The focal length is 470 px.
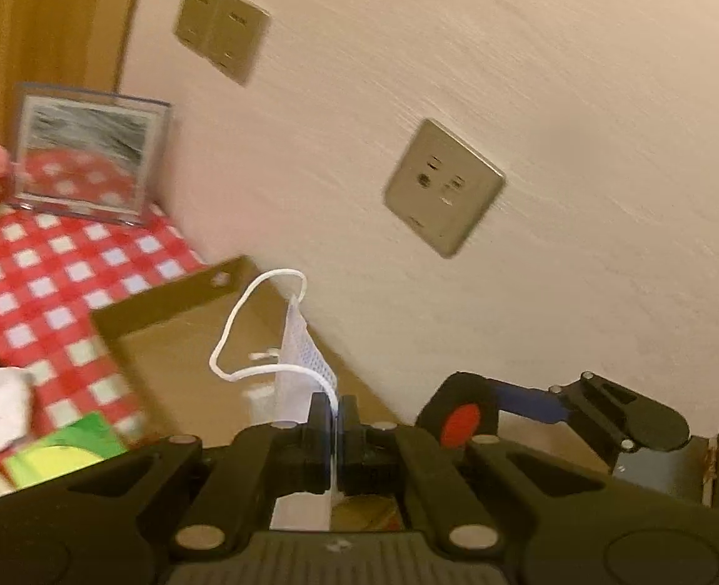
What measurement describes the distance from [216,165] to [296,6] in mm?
228

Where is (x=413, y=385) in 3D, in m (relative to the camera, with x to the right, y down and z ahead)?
(0.055, 0.094, 0.466)

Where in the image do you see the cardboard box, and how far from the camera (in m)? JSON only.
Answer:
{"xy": [175, 306], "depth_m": 0.512}

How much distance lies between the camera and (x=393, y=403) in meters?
0.49

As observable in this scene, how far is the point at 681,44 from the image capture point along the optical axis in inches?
8.59

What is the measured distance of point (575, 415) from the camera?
0.794 ft

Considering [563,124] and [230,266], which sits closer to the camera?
[563,124]

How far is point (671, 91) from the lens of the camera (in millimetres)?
236

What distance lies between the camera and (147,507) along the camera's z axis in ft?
0.21

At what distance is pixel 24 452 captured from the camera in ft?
0.91

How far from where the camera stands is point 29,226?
513mm

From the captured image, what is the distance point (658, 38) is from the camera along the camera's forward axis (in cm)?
22.7

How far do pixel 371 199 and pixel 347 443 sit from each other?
1.123 feet

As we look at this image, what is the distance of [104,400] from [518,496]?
459 mm

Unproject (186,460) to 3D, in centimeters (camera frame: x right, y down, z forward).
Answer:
(-3.3, 3.3, 8.2)

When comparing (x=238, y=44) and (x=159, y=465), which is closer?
(x=159, y=465)

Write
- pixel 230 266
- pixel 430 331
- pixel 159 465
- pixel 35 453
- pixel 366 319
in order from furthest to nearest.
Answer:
pixel 230 266
pixel 366 319
pixel 430 331
pixel 35 453
pixel 159 465

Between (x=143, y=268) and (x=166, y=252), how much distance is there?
4.6cm
